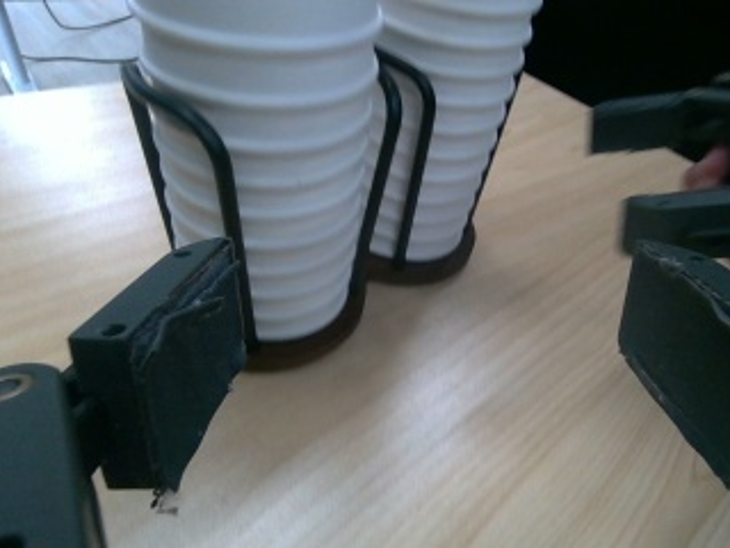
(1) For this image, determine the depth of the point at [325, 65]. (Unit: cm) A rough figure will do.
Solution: Maybe 16 cm.
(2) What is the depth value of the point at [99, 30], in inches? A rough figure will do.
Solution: 78 in, roughly.
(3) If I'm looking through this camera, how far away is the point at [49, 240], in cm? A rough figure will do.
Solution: Roughly 29 cm from the viewpoint.
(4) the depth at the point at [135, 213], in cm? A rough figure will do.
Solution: It's roughly 32 cm from the lens.
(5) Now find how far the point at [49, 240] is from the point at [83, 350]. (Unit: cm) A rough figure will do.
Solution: Just about 27 cm.
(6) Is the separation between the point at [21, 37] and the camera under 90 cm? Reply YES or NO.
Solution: NO
